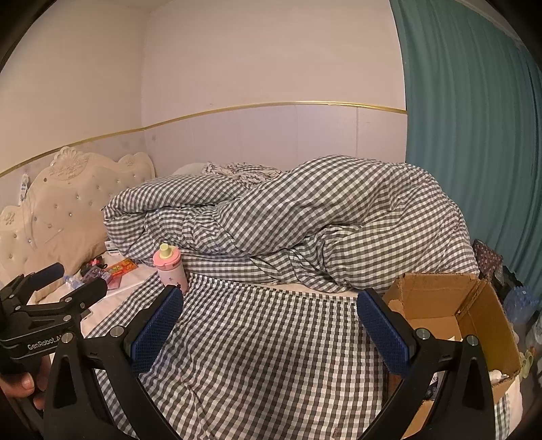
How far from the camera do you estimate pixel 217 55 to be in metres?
1.072

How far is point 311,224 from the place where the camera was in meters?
0.496

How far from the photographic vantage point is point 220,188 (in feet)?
2.326

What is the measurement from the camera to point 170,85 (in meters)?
1.246

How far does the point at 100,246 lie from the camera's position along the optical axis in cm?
73.8

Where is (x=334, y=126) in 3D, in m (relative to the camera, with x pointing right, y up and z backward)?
(0.386, 0.620, -1.136)

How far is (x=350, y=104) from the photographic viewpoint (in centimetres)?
104.5

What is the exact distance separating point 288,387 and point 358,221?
41.4cm

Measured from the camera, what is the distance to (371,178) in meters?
0.475

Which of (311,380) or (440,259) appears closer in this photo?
(311,380)

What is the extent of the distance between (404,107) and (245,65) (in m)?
1.060

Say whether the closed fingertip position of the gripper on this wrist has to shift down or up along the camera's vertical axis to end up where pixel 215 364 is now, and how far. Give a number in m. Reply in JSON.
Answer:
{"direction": "down", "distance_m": 0.253}

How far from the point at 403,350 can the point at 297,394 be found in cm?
35.4

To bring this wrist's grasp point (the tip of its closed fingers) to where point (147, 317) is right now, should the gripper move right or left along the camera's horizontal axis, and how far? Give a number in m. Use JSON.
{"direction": "left", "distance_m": 0.058}

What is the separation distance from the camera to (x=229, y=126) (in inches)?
51.39

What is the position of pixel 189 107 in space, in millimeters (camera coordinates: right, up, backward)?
(-615, 901, -1308)

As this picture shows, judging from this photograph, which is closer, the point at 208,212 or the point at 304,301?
the point at 304,301

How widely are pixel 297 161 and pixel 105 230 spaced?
3.887ft

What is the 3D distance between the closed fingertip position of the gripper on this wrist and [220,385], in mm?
348

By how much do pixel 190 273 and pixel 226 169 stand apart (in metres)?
0.613

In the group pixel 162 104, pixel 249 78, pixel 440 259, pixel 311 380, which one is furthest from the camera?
pixel 162 104

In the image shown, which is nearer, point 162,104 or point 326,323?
point 326,323

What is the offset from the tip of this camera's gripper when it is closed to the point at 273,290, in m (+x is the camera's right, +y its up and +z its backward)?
(0.005, -0.142, -0.443)

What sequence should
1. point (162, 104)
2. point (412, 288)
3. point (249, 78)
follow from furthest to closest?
point (162, 104), point (249, 78), point (412, 288)

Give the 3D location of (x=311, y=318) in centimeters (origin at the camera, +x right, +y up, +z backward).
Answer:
(9.8, -22.4, -47.5)

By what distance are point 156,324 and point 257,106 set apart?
1.396 metres

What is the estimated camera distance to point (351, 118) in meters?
1.084
